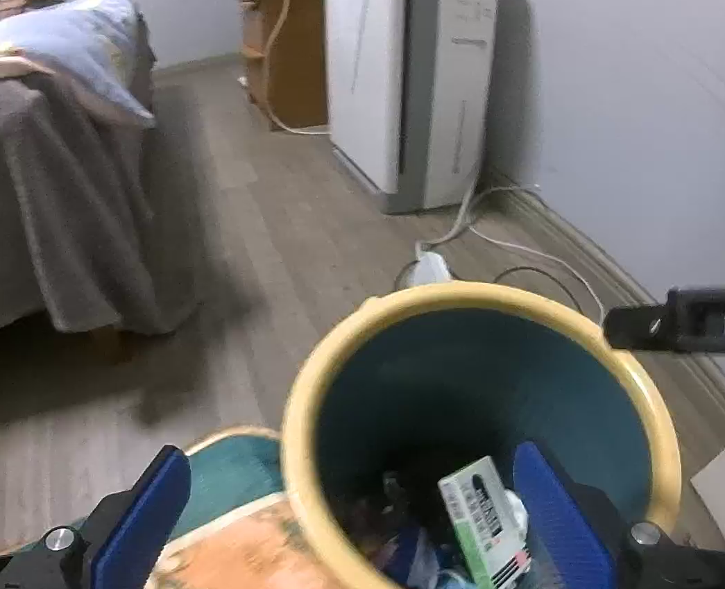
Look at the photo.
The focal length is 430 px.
Of the surface at (224, 78) and the surface at (261, 7), the more remote from the camera is the surface at (224, 78).
Checking the surface at (302, 90) against the surface at (96, 159), the one with less depth is the surface at (96, 159).
Measured from the camera, the surface at (268, 174) is 108.3 centimeters away.
The estimated distance from the surface at (302, 90) to the surface at (96, 159) is 95.5 centimeters.
